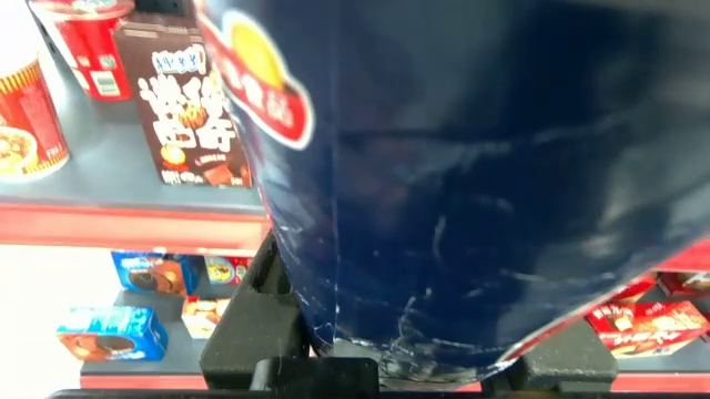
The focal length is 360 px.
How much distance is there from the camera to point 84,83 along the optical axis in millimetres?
433

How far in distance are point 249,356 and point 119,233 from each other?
33.3cm

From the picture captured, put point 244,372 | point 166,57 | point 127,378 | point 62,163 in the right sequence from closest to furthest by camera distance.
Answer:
point 244,372 → point 166,57 → point 62,163 → point 127,378

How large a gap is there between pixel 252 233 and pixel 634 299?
830mm

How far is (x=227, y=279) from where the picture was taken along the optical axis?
28.33 inches

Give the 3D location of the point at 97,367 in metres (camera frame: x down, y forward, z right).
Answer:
(0.269, 0.587, -0.421)

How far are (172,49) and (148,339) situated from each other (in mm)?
487

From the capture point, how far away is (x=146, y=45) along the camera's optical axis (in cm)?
27.0

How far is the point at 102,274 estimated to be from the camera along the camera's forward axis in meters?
0.681

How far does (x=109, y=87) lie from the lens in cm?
43.6

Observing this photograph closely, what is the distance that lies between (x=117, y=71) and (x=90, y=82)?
0.038m

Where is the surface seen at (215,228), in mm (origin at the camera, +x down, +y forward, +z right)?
(24, 343, -131)

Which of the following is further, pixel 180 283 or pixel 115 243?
pixel 180 283

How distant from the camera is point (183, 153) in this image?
334 millimetres

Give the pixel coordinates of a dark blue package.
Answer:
(477, 166)

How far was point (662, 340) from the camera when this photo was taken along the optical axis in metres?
0.684

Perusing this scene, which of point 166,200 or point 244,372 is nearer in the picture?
point 244,372

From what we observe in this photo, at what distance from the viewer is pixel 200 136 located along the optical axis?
0.322 m
